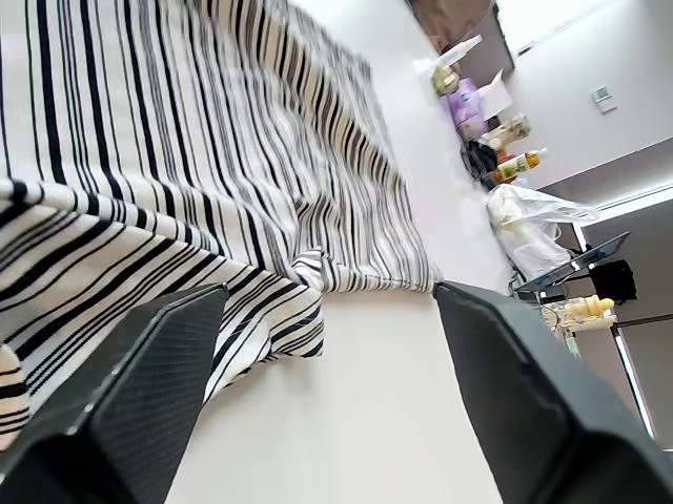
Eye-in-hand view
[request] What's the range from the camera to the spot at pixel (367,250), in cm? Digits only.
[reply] 27.3
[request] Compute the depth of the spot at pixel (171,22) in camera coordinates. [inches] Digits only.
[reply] 7.3
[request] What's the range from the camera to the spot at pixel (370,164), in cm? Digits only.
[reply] 33.4
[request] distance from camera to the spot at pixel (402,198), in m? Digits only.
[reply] 0.375
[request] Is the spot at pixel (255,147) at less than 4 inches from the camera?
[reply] no
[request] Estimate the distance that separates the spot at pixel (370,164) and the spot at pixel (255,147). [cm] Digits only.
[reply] 16.0
